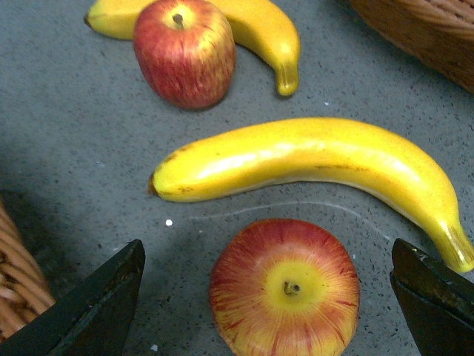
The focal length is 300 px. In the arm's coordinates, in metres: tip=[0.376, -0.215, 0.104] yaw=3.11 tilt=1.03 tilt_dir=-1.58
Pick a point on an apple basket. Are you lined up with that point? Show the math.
Apple basket: pixel (25, 297)
Spot straight below the gripper: (258, 262)
Offset right in the picture ≈ -0.090 m
Offset up in the picture ≈ -0.016 m
Picture right, in the arm's axes = (cos(yaw), sin(yaw)) = (cos(3.11), sin(3.11)) = (-1.000, 0.032)
Picture up, in the arm's axes = (-sin(yaw), cos(yaw)) = (-0.032, -1.000)
Move = offset right * picture right + offset up * picture up = -0.090 * (-1.000, 0.032) + (-0.016) * (-0.032, -1.000) = (0.091, 0.013) m
Goal = tip + move = (0.376, -0.215) + (0.091, 0.013) = (0.467, -0.202) m
Length of the move = sqrt(0.091^2 + 0.013^2) = 0.092 m
Lined up (within 0.02 m)? 0.092 >= 0.02, so no
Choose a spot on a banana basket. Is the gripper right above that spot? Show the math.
Banana basket: pixel (433, 30)
Spot straight below the gripper: (258, 262)
Offset right in the picture ≈ 0.119 m
Offset up in the picture ≈ 0.154 m
Picture right, in the arm's axes = (cos(yaw), sin(yaw)) = (cos(3.11), sin(3.11)) = (-1.000, 0.032)
Picture up, in the arm's axes = (-sin(yaw), cos(yaw)) = (-0.032, -1.000)
Move = offset right * picture right + offset up * picture up = 0.119 * (-1.000, 0.032) + 0.154 * (-0.032, -1.000) = (-0.124, -0.150) m
Goal = tip + move = (0.376, -0.215) + (-0.124, -0.150) = (0.252, -0.365) m
Length of the move = sqrt((-0.124)^2 + (-0.150)^2) = 0.195 m
Lined up (within 0.02 m)? 0.195 >= 0.02, so no
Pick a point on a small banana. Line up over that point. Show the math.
Small banana: pixel (359, 155)
Spot straight below the gripper: (258, 262)
Offset right in the picture ≈ 0.063 m
Offset up in the picture ≈ 0.070 m
Picture right, in the arm's axes = (cos(yaw), sin(yaw)) = (cos(3.11), sin(3.11)) = (-1.000, 0.032)
Picture up, in the arm's axes = (-sin(yaw), cos(yaw)) = (-0.032, -1.000)
Move = offset right * picture right + offset up * picture up = 0.063 * (-1.000, 0.032) + 0.070 * (-0.032, -1.000) = (-0.065, -0.068) m
Goal = tip + move = (0.376, -0.215) + (-0.065, -0.068) = (0.311, -0.283) m
Length of the move = sqrt((-0.065)^2 + (-0.068)^2) = 0.094 m
Already lined up (within 0.02 m)? 0.094 >= 0.02, so no
